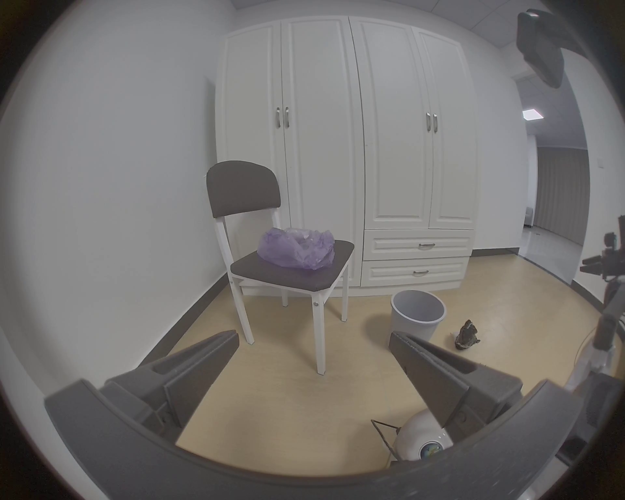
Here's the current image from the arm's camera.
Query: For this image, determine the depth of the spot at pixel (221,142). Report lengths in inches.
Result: 30.2 in.
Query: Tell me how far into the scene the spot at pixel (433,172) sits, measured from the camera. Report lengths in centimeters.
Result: 75.4 cm.
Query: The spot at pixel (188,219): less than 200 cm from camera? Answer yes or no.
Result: Yes.
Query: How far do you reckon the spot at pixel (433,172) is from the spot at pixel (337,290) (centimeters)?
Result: 90.7 cm.
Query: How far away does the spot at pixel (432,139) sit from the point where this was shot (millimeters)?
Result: 689 mm.
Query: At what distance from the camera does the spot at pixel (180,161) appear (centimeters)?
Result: 74.1 cm.
